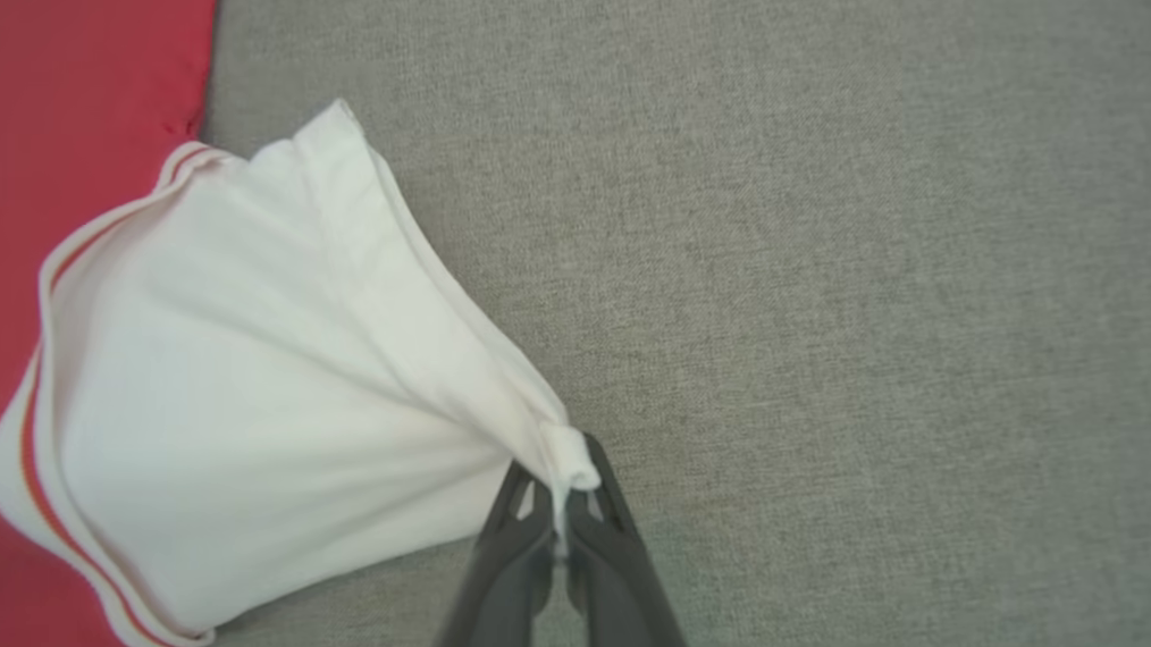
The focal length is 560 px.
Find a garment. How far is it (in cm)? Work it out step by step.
Position in the image: (279, 404)
Opposite edges: (58, 555), (447, 272)
Size in pixels = sqrt((447 - 58)^2 + (555 - 272)^2) = 481 px
True size: about 11.0 cm
Depth = focal length * true size / size in pixels = 560 * 11.0 / 481 = 12.8 cm
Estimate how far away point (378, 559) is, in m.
0.139
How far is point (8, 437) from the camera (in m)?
0.123
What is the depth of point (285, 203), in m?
0.135
